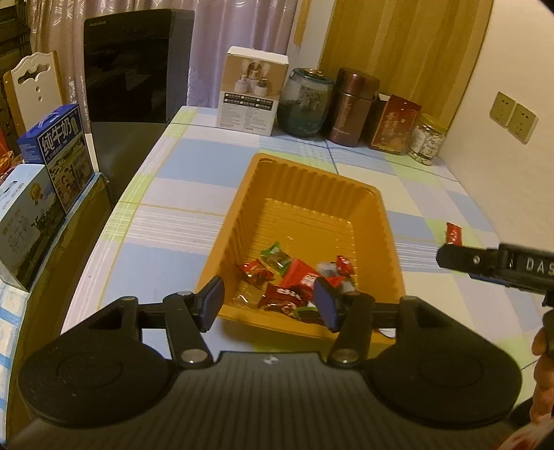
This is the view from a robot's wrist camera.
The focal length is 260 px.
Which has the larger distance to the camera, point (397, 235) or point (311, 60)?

point (311, 60)

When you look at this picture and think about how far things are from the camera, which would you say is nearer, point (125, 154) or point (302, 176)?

point (302, 176)

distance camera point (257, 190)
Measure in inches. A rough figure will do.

15 inches

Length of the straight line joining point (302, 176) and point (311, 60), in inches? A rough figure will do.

19 inches

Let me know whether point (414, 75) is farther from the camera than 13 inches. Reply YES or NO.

YES

